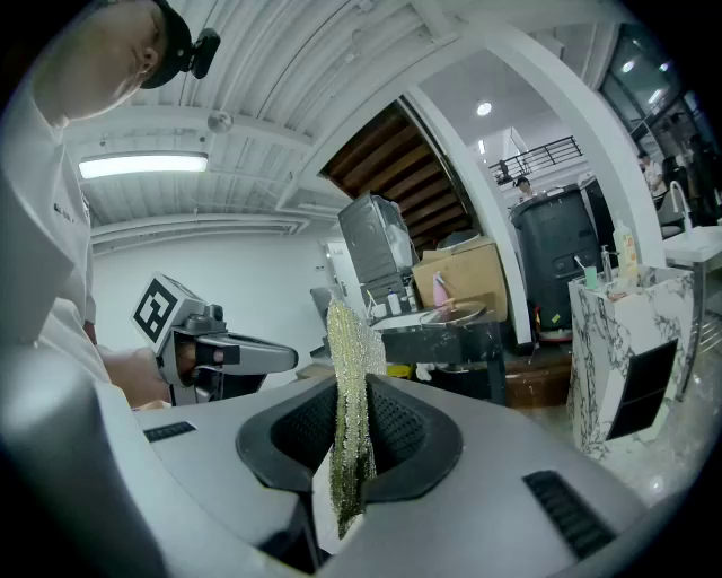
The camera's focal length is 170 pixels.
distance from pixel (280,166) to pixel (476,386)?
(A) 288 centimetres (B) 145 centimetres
A
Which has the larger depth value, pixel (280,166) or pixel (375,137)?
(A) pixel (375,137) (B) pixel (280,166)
B
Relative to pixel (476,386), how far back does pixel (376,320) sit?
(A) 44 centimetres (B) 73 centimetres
A
